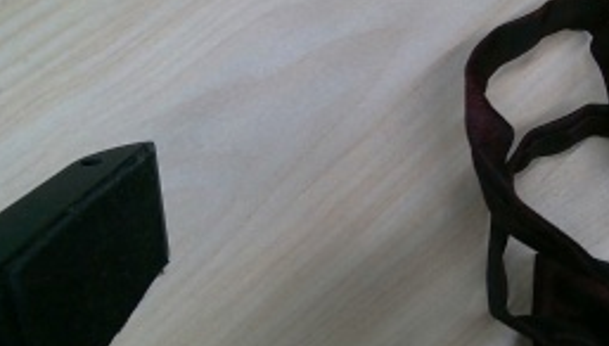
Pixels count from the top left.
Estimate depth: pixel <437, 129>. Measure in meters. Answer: 0.142 meters.
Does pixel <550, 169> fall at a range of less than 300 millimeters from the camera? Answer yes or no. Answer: Yes.
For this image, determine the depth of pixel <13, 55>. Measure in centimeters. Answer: 16.1 centimeters.
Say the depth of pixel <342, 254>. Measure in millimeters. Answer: 141 millimeters.
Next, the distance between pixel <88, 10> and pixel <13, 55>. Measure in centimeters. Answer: 2.5 centimeters.
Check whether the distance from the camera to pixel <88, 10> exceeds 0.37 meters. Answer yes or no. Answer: No.
